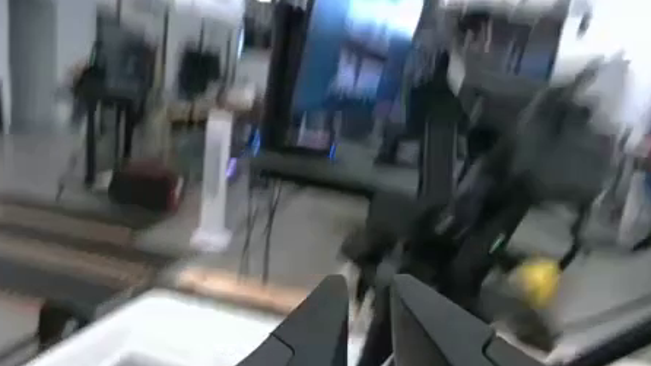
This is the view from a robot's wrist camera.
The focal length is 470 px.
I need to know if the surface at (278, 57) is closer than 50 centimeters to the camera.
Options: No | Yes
No
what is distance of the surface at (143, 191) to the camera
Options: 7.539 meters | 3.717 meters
3.717 meters
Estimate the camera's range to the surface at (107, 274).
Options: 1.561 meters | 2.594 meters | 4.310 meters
2.594 meters
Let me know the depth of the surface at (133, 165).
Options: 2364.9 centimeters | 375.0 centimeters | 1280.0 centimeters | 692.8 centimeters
375.0 centimeters
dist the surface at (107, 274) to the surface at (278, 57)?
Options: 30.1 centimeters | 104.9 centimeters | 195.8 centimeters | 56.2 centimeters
195.8 centimeters
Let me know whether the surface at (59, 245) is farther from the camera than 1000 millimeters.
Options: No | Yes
Yes
